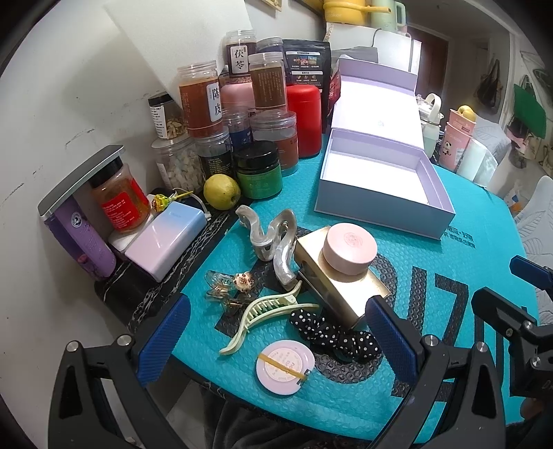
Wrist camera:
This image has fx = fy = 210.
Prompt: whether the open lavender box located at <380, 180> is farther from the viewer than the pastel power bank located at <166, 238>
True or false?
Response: true

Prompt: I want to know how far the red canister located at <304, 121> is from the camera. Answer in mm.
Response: 369 mm

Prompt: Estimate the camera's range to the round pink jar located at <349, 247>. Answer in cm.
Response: 17.5 cm

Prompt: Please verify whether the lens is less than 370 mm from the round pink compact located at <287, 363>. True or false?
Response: true

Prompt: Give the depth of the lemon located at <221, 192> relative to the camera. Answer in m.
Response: 0.298 m

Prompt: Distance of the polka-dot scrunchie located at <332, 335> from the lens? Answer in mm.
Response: 174 mm

